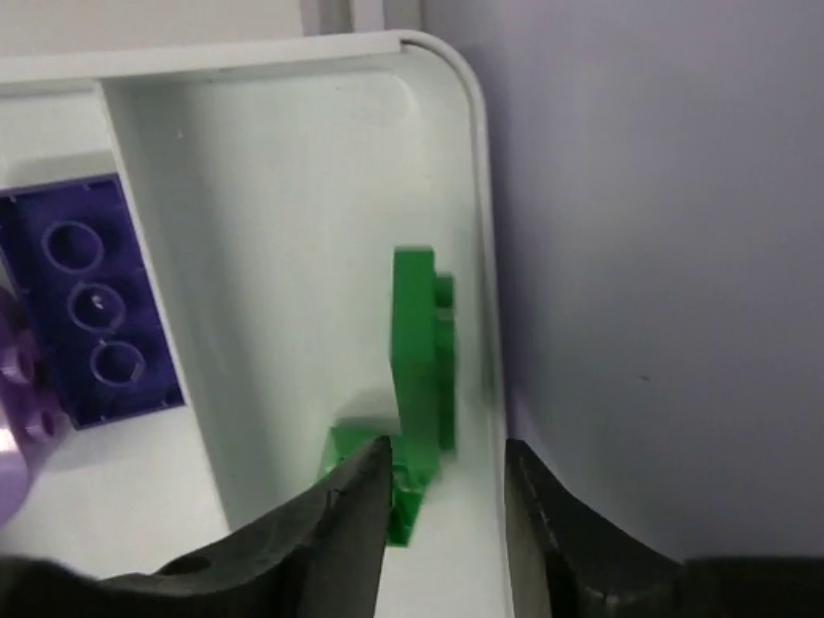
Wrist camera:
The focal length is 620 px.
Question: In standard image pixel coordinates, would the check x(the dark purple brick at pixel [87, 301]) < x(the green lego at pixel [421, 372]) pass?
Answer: yes

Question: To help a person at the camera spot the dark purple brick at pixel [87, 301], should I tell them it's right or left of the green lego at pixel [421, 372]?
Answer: left

